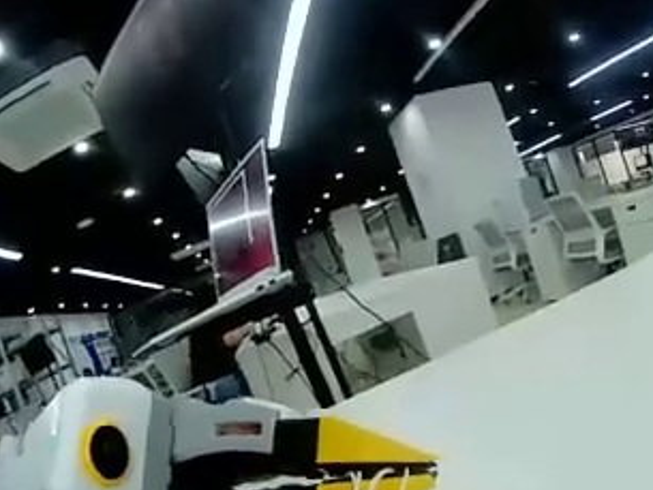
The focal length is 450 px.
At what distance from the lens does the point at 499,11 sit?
143.01 inches

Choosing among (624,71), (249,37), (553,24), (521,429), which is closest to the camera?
(521,429)

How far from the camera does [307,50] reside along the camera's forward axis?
12.074 feet

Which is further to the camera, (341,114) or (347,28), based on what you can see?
(341,114)

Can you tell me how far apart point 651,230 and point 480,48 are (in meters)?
2.849

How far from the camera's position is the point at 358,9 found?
3.298m

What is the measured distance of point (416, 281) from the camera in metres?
2.060

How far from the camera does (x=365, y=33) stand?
3.641 meters

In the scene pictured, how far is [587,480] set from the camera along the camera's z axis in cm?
18.8

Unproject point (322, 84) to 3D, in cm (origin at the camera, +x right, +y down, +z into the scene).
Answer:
(-10.6, -158.5, 431.0)

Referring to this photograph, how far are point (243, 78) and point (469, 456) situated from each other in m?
0.688

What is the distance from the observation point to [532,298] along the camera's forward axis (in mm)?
3860

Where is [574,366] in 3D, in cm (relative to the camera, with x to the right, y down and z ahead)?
(21.9, 10.6, 34.8)

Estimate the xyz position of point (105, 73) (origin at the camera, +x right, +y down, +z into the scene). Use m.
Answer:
(-0.569, -0.436, 0.982)

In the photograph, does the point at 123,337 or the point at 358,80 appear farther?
the point at 123,337

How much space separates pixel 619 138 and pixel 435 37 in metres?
2.630

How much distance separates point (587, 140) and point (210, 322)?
5.541 m

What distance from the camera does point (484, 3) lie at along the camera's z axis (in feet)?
10.878

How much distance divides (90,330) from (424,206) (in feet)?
15.553

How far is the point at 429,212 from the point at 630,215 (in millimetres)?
2638

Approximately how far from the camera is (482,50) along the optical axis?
4324 millimetres

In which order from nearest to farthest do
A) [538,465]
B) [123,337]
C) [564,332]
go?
[538,465]
[564,332]
[123,337]

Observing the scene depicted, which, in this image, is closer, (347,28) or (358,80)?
(347,28)
